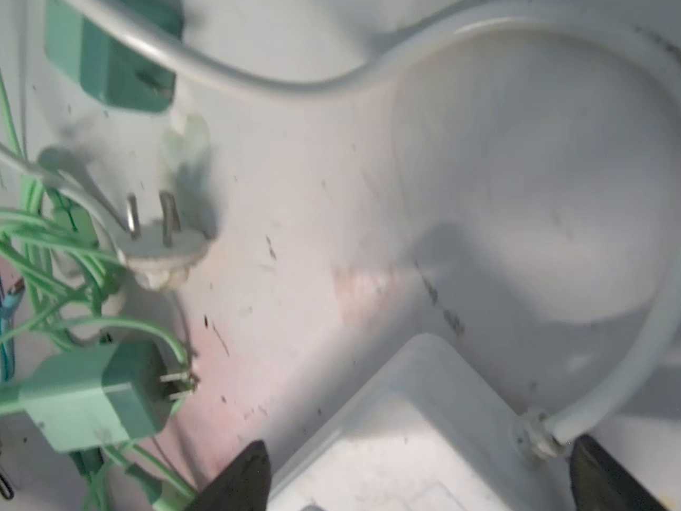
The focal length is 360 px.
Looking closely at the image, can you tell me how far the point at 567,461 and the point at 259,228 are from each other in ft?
0.449

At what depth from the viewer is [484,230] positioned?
0.338 ft

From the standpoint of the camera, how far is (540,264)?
0.311 ft

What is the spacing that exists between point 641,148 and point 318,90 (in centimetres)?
10.1

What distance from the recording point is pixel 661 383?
0.081 meters

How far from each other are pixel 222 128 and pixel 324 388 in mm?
109

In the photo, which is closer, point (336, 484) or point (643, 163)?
point (643, 163)

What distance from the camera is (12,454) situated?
0.401 meters

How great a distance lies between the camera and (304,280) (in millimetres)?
149

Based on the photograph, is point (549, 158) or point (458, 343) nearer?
point (549, 158)

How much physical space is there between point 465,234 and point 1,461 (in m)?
0.516

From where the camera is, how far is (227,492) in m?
0.081

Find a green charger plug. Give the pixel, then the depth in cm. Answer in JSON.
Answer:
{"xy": [101, 399], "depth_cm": 18.9}

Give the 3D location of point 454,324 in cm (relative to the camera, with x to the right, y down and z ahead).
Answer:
(3.9, 2.2, 11.4)

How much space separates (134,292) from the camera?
225 mm

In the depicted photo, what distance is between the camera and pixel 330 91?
0.126 meters

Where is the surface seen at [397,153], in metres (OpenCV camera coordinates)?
(0.019, -0.031, 0.115)
